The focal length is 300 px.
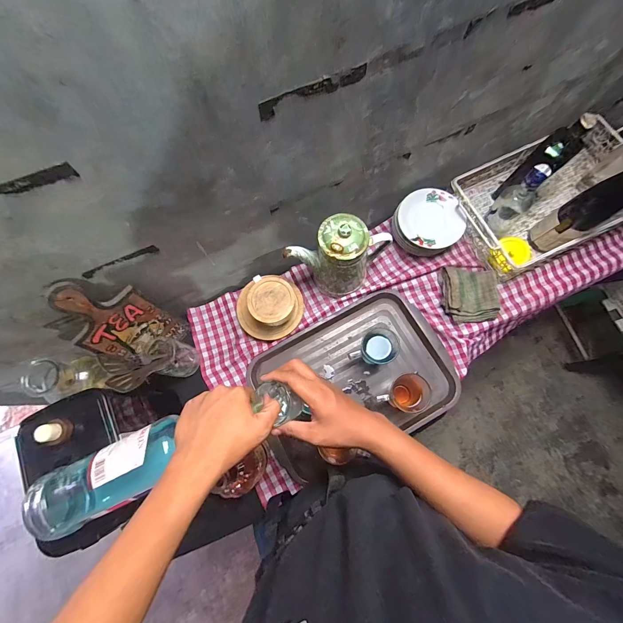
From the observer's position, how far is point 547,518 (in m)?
0.33

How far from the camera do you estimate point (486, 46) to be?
433 millimetres

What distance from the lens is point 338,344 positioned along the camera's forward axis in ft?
2.36

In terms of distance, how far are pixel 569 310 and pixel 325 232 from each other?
1.36 metres

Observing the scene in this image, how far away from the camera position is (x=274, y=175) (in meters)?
0.48

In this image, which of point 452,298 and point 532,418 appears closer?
point 452,298

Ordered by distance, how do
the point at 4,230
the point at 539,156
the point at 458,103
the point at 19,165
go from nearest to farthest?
the point at 19,165
the point at 4,230
the point at 458,103
the point at 539,156

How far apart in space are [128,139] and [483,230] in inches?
26.20

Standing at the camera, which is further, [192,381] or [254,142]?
[192,381]

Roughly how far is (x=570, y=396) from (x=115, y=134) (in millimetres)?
1834

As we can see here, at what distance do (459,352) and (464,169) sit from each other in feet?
1.43

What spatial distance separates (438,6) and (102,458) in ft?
2.16

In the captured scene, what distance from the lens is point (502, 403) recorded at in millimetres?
1367

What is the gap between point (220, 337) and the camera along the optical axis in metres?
0.74

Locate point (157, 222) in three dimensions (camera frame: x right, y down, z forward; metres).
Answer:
(-0.237, -0.137, 0.467)

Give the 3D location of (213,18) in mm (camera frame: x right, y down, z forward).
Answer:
(-89, -265, 275)

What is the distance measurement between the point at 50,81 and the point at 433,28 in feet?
1.38

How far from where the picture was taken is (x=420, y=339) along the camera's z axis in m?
0.71

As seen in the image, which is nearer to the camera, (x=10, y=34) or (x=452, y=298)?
(x=10, y=34)

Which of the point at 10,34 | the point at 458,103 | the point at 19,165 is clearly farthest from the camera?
the point at 458,103

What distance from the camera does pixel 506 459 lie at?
1.31 meters

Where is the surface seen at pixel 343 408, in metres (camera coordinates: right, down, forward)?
(0.040, 0.121, 0.382)

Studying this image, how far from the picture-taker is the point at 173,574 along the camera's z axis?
3.991 feet
